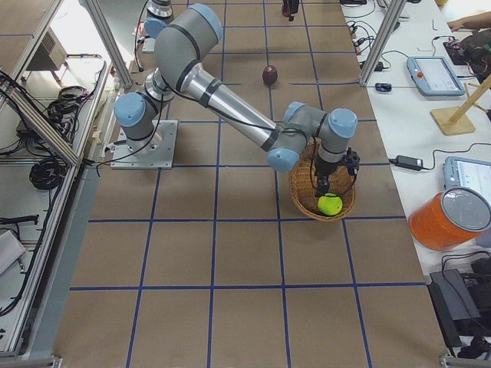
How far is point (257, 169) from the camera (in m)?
1.18
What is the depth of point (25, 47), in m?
1.53
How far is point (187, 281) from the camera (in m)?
0.95
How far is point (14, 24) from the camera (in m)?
1.62
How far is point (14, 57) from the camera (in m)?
1.49
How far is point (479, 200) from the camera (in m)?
0.95
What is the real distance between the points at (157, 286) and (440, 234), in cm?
98.0
